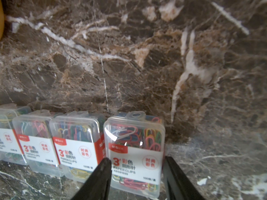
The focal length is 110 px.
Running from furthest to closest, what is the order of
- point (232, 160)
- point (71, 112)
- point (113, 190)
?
point (113, 190) → point (71, 112) → point (232, 160)

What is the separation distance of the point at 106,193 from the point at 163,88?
0.289 feet

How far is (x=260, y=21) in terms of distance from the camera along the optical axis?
67mm

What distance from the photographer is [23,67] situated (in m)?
0.133

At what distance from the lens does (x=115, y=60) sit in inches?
3.97

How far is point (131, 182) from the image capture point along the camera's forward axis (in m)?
0.103

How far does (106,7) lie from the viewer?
90mm

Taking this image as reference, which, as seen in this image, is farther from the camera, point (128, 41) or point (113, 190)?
point (113, 190)

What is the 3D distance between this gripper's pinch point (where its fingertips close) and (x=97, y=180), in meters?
0.037

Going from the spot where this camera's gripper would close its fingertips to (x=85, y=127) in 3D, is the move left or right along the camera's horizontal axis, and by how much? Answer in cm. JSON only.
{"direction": "left", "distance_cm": 4.8}

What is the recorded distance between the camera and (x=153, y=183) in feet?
0.318

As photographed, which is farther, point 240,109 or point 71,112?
point 71,112

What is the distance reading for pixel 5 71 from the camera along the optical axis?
144 mm

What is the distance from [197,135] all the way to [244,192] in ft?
0.228

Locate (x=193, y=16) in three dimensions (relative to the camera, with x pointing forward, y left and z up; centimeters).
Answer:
(7.6, -4.2, 5.4)

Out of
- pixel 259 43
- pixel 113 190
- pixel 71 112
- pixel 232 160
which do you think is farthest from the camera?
pixel 113 190

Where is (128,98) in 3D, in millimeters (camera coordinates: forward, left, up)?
(108, 5, 1)

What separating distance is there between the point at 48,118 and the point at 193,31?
153 millimetres

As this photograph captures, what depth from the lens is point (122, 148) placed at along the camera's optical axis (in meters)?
0.095

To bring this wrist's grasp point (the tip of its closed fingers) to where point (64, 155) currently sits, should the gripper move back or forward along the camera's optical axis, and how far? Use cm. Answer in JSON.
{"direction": "forward", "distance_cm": 2.2}

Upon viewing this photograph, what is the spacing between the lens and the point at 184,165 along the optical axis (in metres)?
0.112

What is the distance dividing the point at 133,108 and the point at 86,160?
66mm

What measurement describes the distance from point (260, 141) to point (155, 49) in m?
0.108

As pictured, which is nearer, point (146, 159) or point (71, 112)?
point (146, 159)

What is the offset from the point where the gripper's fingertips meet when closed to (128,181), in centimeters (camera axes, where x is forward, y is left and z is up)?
(0.8, 0.8, -2.0)

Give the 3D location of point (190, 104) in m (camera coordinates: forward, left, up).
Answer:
(0.093, -0.048, -0.004)

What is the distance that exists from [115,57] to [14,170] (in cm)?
28.0
